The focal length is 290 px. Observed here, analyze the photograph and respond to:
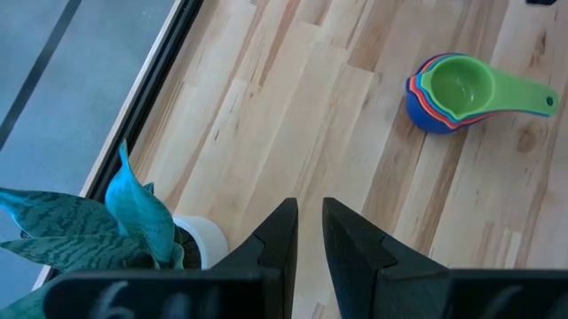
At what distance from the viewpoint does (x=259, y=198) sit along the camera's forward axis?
0.371m

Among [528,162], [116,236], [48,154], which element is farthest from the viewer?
[48,154]

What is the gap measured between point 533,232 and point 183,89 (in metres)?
0.480

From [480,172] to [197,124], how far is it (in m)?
0.370

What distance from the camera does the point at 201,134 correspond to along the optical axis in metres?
0.396

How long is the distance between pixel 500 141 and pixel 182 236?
39.0cm

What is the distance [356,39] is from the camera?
0.397 metres

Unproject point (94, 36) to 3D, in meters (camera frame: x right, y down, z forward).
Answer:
(-1.048, -0.687, 1.553)

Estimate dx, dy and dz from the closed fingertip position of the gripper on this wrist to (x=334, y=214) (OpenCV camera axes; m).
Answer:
(0.005, -0.003, -0.021)

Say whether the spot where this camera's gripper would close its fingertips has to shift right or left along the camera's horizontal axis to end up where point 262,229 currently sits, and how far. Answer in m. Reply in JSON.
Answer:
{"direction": "left", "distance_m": 0.017}

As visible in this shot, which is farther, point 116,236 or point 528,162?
point 528,162

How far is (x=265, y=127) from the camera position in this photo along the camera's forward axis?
38.8 centimetres

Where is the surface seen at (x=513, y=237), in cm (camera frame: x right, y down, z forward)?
(26.4, 8.7, 33.0)

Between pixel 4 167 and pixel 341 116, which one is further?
pixel 4 167

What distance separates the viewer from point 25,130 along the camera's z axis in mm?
1512

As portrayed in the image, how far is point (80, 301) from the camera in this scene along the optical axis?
3.6cm

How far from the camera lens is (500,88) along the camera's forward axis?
29.1 cm

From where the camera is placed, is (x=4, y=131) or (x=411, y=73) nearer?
(x=411, y=73)

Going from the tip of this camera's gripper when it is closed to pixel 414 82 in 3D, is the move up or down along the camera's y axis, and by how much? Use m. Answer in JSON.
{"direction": "up", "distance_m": 0.108}

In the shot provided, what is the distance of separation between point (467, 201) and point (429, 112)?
123mm

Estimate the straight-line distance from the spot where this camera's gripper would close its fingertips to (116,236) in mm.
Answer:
188

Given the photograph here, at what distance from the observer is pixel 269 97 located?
1.296 feet

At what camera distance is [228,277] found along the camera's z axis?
3.5cm

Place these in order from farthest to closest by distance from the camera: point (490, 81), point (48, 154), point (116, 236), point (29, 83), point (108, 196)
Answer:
point (29, 83), point (48, 154), point (490, 81), point (116, 236), point (108, 196)

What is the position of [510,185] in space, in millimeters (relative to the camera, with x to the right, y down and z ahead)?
(269, 28, 340)

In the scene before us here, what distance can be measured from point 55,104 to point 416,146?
1.834 meters

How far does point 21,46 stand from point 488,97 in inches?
88.93
